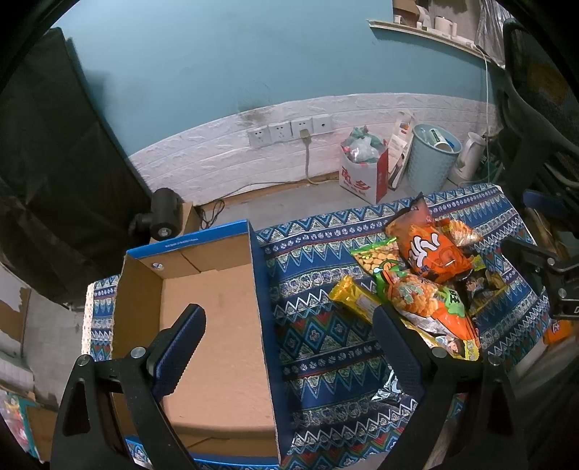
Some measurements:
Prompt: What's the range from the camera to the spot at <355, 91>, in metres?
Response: 0.667

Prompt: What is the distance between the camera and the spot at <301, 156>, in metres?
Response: 0.883

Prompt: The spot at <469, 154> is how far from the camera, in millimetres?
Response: 783

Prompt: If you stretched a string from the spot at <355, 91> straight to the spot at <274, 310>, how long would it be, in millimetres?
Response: 803

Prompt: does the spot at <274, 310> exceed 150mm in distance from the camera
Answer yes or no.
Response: Yes

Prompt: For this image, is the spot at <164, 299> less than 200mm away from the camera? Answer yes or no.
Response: No

